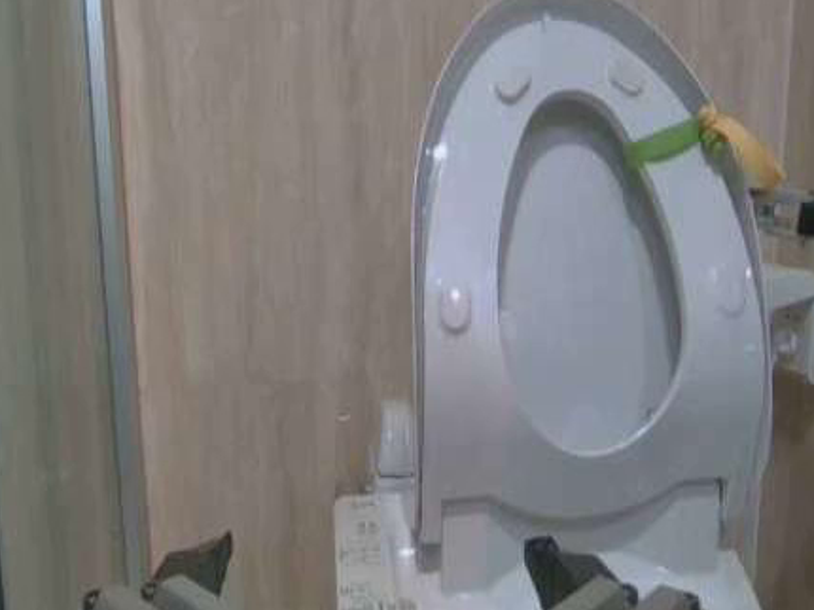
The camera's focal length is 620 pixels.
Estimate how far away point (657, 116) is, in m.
0.65
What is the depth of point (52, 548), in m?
0.76
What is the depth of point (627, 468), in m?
0.65
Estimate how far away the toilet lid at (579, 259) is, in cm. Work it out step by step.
True size: about 35.9 cm
Opposite edges: (414, 264), (757, 255)
Apparent size = sqrt((757 - 414)^2 + (264 - 255)^2) = 343 px
Distance = focal length * true size / apparent size = 620 * 35.9 / 343 = 64.9 cm
